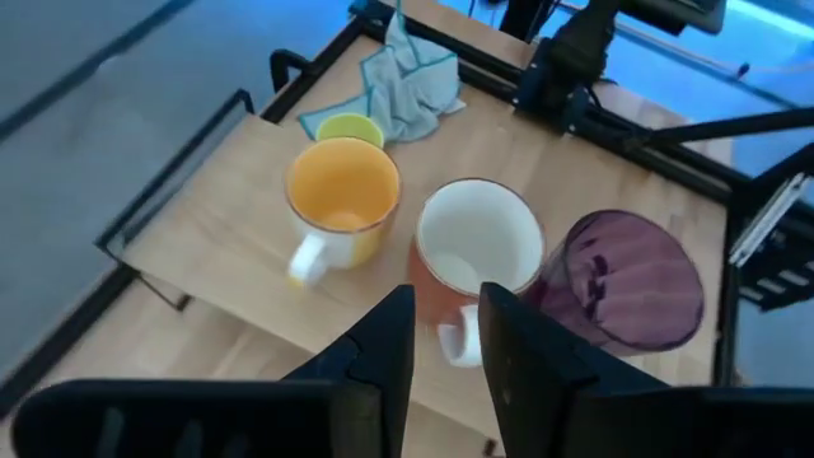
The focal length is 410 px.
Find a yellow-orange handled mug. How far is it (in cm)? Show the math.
Pixel: (344, 182)
Endpoints: (340, 137), (346, 267)
Size in pixels = √((346 − 340)² + (267 − 137)²) = 130 px
Real size ≈ 10.3 cm
Distance from the camera = focal length × real size ÷ size in pixels = 410 × 10.3 ÷ 130 = 32.5 cm
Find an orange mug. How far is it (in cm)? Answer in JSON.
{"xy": [478, 242], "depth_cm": 30.2}
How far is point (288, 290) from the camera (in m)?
0.368
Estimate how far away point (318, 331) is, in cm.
35.5
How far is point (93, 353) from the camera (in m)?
0.448
